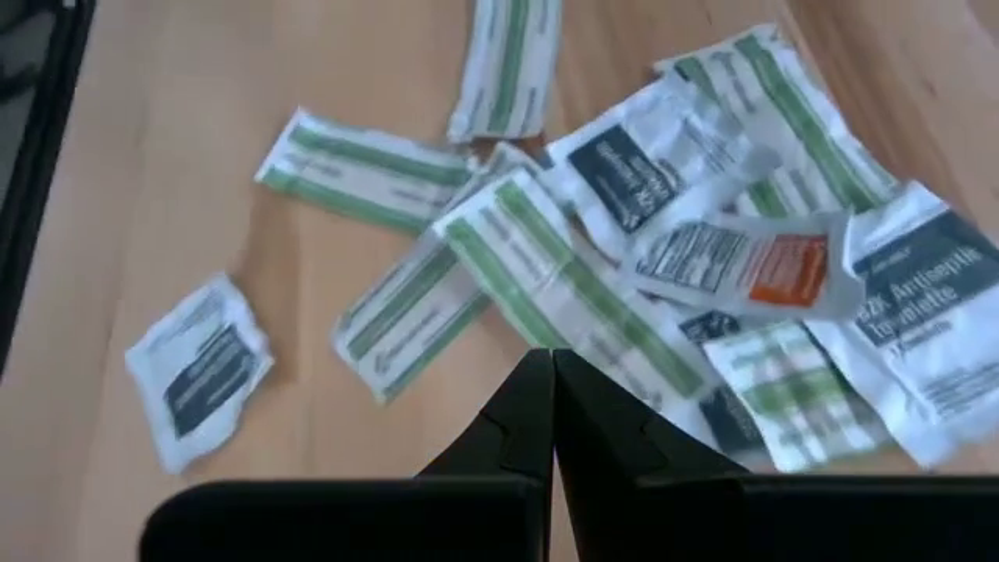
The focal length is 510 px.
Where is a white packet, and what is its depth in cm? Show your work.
Location: (199, 359)
Endpoints: (144, 408), (263, 332)
Apparent span = √((263 − 144)² + (408 − 332)²) = 141 px
Actual span ≈ 5.1 cm
Distance = focal length × actual span / apparent span = 510 × 5.1 / 141 = 18.4 cm
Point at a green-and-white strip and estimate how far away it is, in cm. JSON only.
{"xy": [746, 71], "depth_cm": 16.1}
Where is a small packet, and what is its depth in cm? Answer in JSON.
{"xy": [369, 174], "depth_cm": 18.4}
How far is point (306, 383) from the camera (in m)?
0.162
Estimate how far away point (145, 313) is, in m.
0.190
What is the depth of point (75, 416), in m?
0.181
